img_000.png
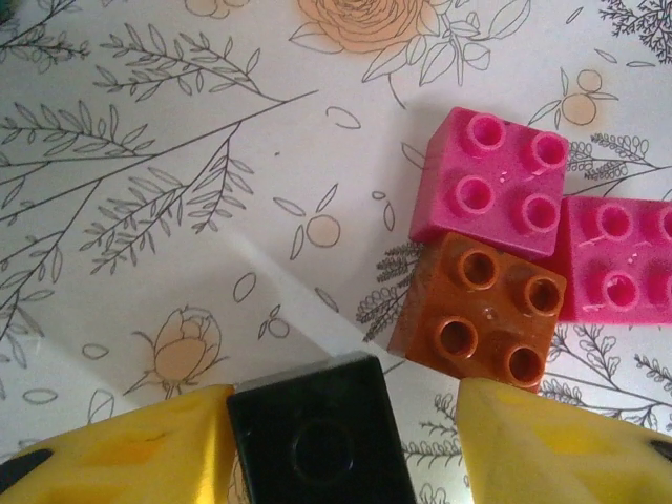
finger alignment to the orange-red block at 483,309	3.1 centimeters right, 2.0 centimeters up.
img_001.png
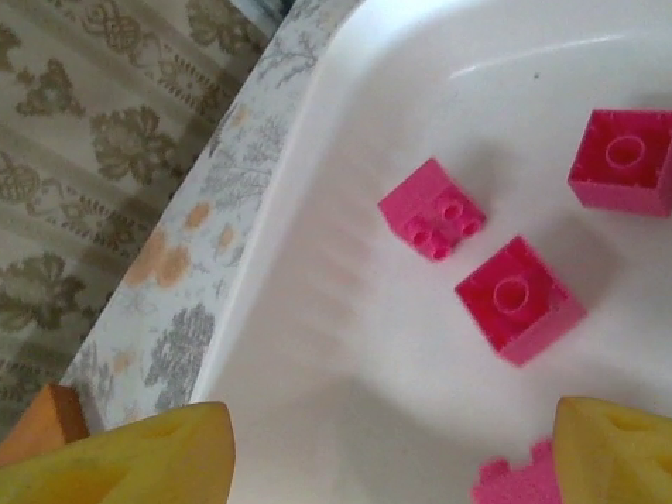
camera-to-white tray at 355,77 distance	26.0 centimeters.
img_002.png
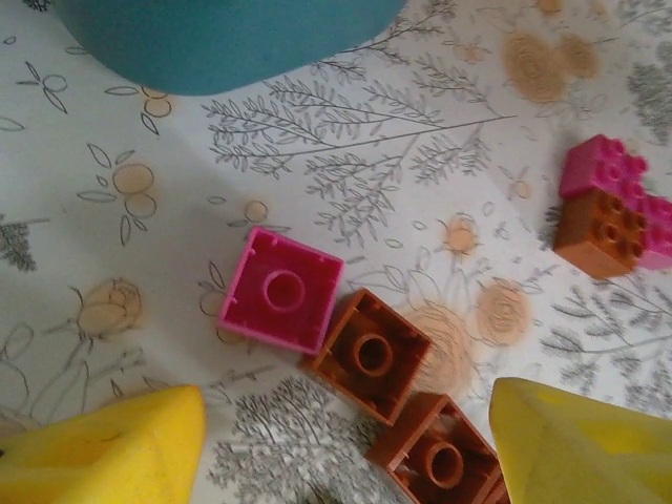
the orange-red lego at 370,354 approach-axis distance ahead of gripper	4.0 centimeters.
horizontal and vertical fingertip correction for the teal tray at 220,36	3.5 centimeters left, 7.6 centimeters up.
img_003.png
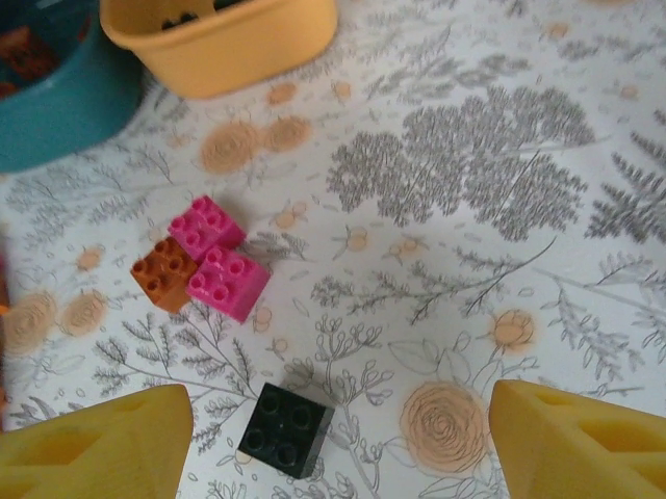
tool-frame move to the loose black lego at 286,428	2.3 centimeters left, 7.6 centimeters down, 5.9 centimeters forward.
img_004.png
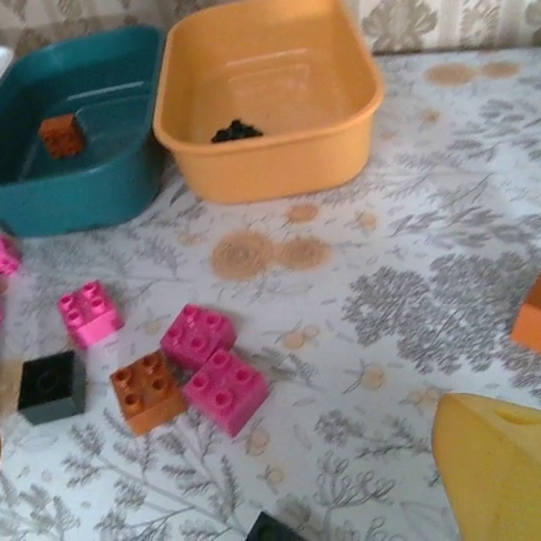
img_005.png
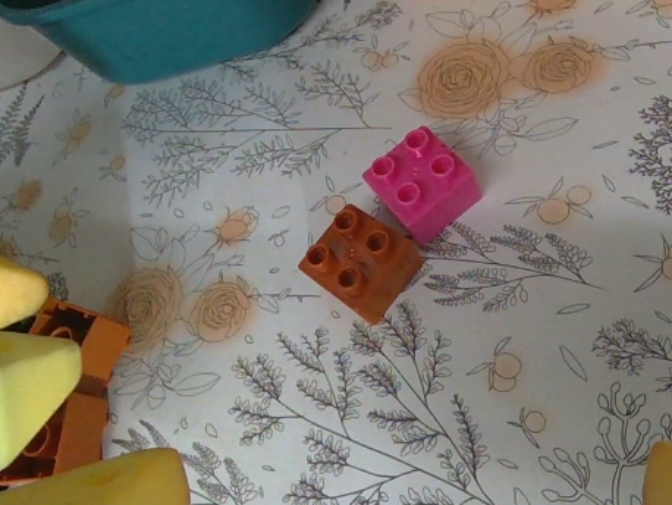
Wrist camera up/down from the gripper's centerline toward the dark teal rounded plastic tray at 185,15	Up.
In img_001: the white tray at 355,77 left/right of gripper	Left.
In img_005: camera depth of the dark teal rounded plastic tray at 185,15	25.8 centimeters.
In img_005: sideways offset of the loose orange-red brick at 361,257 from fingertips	1.7 centimeters left.
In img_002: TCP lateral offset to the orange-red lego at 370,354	0.8 centimeters right.
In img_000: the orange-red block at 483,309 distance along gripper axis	0.8 centimeters.
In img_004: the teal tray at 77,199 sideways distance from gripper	9.4 centimeters left.
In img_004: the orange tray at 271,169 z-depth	34.7 centimeters.
